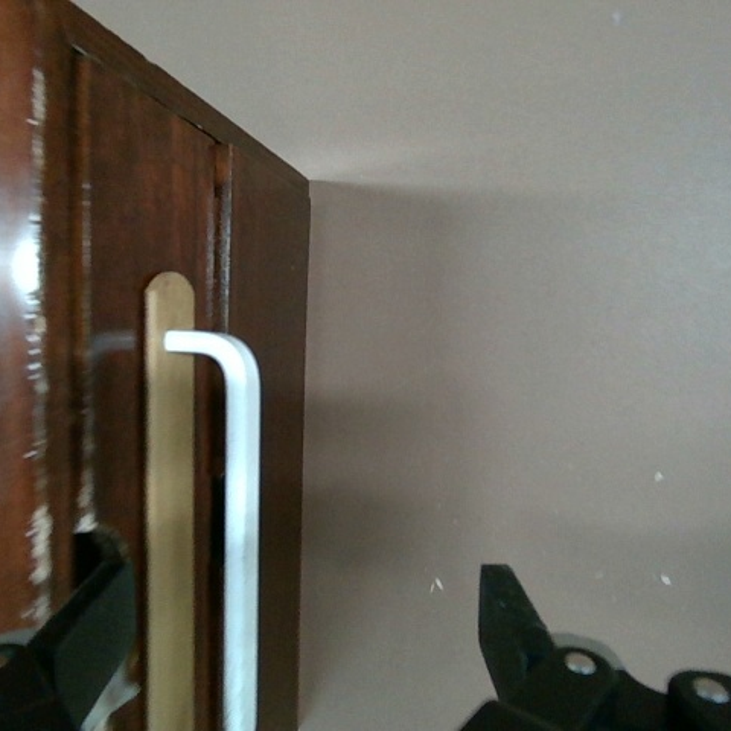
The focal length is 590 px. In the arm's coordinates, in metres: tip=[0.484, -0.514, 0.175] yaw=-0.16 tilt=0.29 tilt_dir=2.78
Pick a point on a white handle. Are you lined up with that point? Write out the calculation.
White handle: pixel (232, 354)
Where the gripper would land: (415, 468)
Gap right in the picture ≈ -0.037 m
Gap up in the picture ≈ 0.067 m
Picture right, in the arm's axes = (cos(yaw), sin(yaw)) = (cos(-0.16), sin(-0.16)) = (0.987, -0.159)
Picture up, in the arm's axes = (-sin(yaw), cos(yaw)) = (0.159, 0.987)
Move = gap right × picture right + gap up × picture up = -0.037 × (0.987, -0.159) + 0.067 × (0.159, 0.987) = (-0.026, 0.072) m
Goal = tip + move = (0.484, -0.514) + (-0.026, 0.072) = (0.458, -0.442) m
Distance to move = √((-0.026)² + 0.072²) = 0.077 m
Lined up (within 0.02 m)? 0.077 ≥ 0.02, so no
